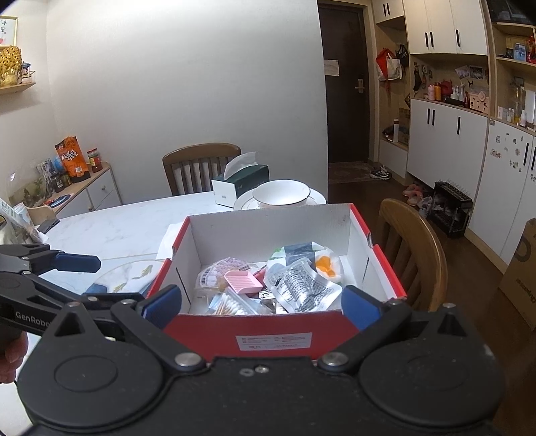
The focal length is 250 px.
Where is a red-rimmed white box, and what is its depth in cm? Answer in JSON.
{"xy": [246, 235], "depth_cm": 42.4}
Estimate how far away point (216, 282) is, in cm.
34.4
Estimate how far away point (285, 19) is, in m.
0.954
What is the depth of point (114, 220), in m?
0.675
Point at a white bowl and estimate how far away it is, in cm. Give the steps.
Pixel: (276, 193)
Endpoints: (252, 195), (310, 190)
Size in pixels = sqrt((310 - 252)**2 + (195 - 190)**2) = 58 px
Real size ~ 11.8 cm
Depth = focal length * real size / size in pixels = 250 * 11.8 / 58 = 50.9 cm
